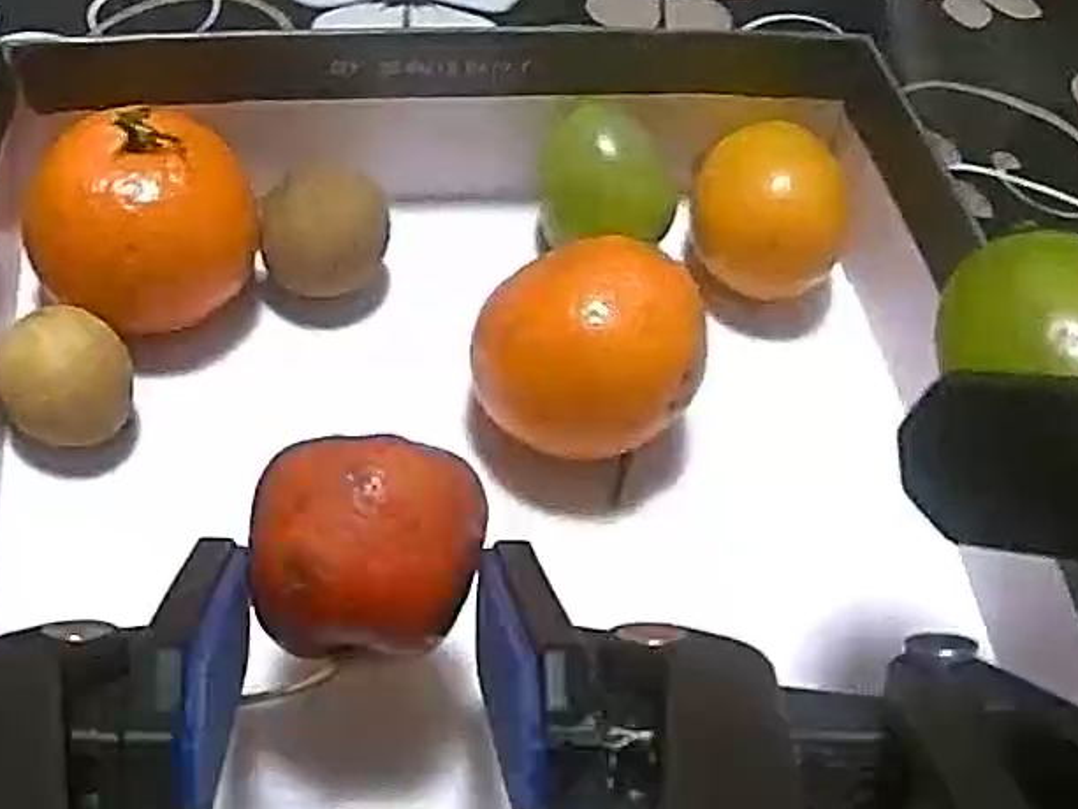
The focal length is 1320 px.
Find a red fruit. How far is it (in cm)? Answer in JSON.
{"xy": [363, 524], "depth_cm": 15.0}
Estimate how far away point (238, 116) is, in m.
0.249
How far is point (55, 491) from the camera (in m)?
0.218
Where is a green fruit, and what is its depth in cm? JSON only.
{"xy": [1036, 301], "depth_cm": 13.4}
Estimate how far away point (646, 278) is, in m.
0.211
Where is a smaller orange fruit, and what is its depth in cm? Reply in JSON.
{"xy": [772, 183], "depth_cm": 24.1}
